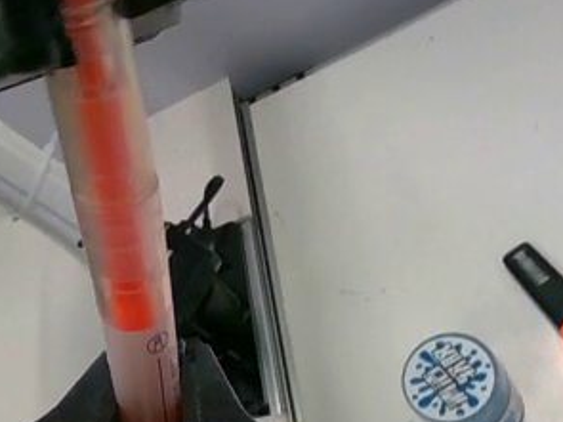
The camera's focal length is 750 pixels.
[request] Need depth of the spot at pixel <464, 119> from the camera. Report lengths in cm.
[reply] 68.4 cm
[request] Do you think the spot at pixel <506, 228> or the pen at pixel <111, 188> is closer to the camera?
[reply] the pen at pixel <111, 188>
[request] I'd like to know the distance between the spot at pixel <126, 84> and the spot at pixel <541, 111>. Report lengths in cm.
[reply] 62.5 cm
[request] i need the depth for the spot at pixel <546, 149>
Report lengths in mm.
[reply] 632 mm
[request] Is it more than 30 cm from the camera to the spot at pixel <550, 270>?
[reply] yes
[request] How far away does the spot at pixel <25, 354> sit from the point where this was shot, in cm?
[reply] 78.1 cm
